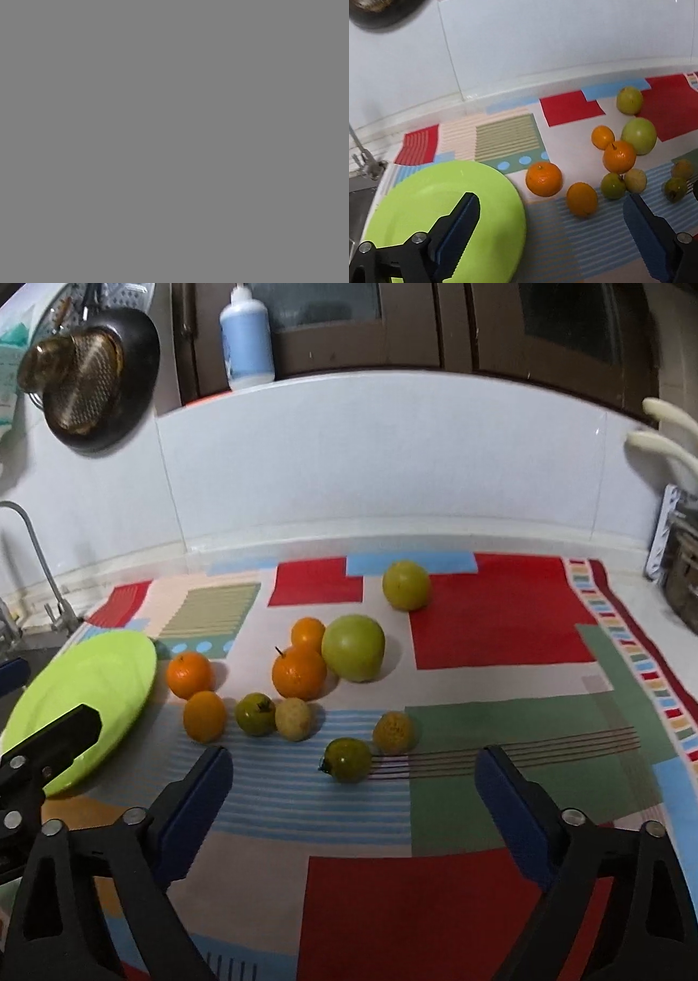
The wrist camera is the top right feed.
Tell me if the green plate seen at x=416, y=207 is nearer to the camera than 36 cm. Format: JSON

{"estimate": true}

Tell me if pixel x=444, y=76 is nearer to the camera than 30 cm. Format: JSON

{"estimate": false}

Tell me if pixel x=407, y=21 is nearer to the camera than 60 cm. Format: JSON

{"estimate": true}

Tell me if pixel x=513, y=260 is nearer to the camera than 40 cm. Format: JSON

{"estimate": true}

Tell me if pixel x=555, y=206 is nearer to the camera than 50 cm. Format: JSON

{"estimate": true}

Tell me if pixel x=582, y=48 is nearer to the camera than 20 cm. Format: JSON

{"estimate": false}

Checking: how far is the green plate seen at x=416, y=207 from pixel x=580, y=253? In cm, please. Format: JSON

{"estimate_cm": 21.2}

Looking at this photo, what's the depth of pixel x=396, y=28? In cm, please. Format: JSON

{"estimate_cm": 30.1}

